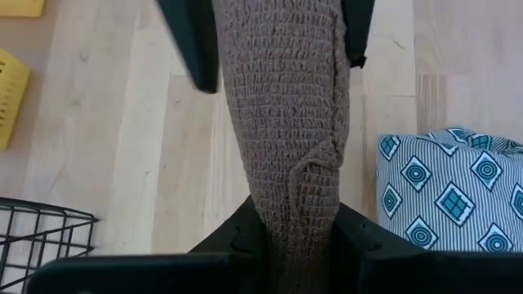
**Question:** How far does the yellow basket located at x=15, y=70 sit to either side of the jaws in mm?
**Answer:** Something like 263mm to the left.

**Question:** In this image, is the brown gauze roll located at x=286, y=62 less than 90mm from the tips of the fingers? Write 1 for yes and 0 for no.
**Answer:** 1

**Question:** How far should I advance the hand so its fingertips are level with the yellow basket located at x=15, y=70 in mm?
**Answer:** Roughly 180mm.

